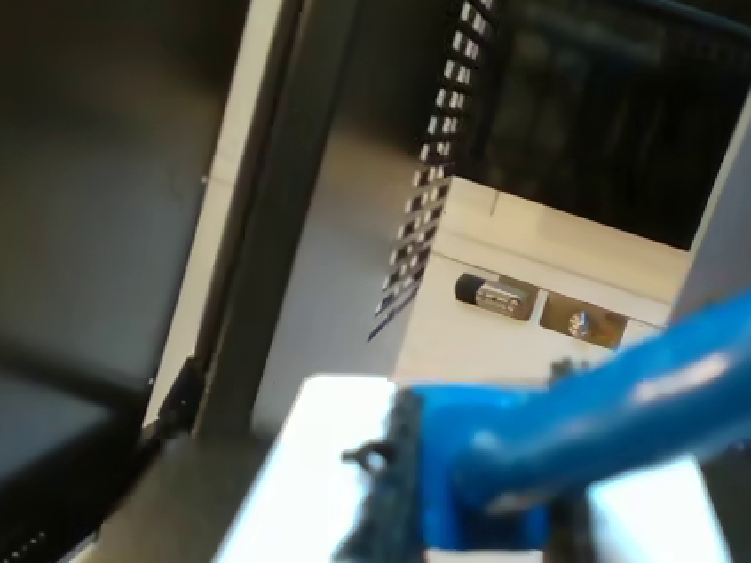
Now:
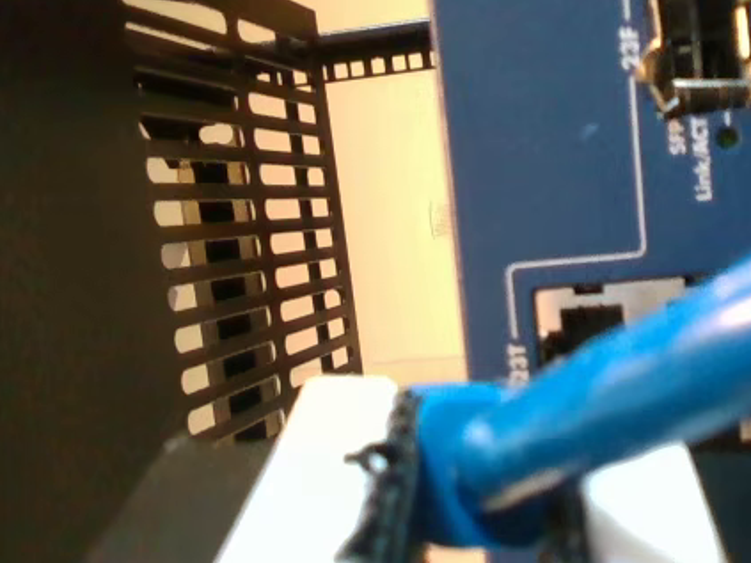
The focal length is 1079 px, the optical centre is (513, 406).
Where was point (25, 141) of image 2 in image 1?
[427, 45]
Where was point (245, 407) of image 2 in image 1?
[408, 231]
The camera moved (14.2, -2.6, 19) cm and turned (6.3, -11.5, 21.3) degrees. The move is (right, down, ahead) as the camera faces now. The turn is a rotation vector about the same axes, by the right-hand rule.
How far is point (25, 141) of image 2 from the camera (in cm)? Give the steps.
In image 1: (427, 45)
Lens distortion: small
With the camera's turn undone = (427, 45) rotated by (-6.3, 11.5, -21.3) degrees = (539, 187)
Disparity in x = 539 - 25 = 514 px
Pixels from centre = 539 - 513 = 26 px
Depth = (focal length * move right - pixels from centre * move ahead) / disparity = (1079 * 14.2 - 26 * 19) / 514 = (15321.8 - 494) / 514 = 14827.8 / 514 = 28.8 cm
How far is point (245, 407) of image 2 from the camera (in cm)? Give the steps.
In image 1: (408, 231)
Lens distortion: small
With the camera's turn undone = (408, 231) rotated by (-6.3, 11.5, -21.3) degrees = (587, 359)
Disparity in x = 587 - 245 = 342 px
Pixels from centre = 587 - 513 = 74 px
Depth = (focal length * move right - pixels from centre * move ahead) / disparity = (1079 * 14.2 - 74 * 19) / 342 = (15321.8 - 1406) / 342 = 13915.8 / 342 = 40.7 cm
